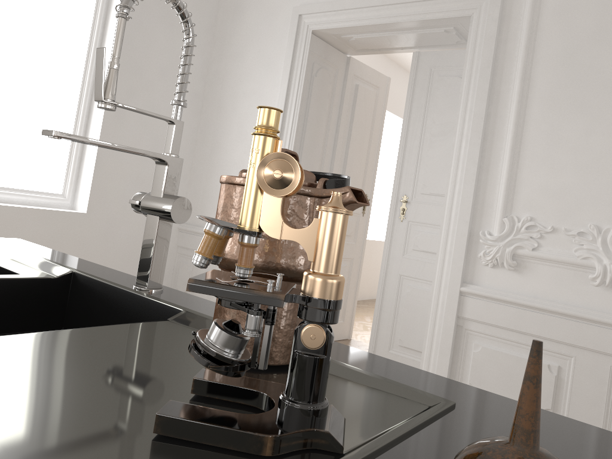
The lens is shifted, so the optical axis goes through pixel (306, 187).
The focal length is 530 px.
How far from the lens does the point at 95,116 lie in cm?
383

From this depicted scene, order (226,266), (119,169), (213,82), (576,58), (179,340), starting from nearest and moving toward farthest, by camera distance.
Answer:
(226,266)
(179,340)
(576,58)
(119,169)
(213,82)

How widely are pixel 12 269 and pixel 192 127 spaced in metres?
3.48

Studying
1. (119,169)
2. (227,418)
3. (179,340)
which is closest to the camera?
(227,418)

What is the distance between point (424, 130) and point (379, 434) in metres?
3.57

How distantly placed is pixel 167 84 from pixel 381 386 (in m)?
3.89

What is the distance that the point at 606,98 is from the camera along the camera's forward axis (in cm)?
274

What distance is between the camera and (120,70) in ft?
12.6

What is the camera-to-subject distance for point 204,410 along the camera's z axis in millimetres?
456

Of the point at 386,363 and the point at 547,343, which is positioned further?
the point at 547,343

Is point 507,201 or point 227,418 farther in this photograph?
point 507,201

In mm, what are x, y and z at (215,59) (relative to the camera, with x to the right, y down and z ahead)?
(-770, -1086, 4491)

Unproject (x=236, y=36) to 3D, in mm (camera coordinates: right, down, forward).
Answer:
(-577, -1253, 4382)

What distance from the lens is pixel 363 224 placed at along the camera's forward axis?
4.76 m

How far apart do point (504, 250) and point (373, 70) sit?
7.52ft

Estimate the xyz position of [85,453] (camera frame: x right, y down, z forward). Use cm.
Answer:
(-16, 20, 39)

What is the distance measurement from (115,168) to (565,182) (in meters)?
3.00

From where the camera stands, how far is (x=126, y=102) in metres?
3.92

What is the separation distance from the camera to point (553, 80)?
2.90 m

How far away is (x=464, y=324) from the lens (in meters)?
3.00

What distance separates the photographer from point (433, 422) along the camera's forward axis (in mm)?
560

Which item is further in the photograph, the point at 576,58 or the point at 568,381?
the point at 576,58

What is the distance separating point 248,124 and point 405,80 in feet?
13.0
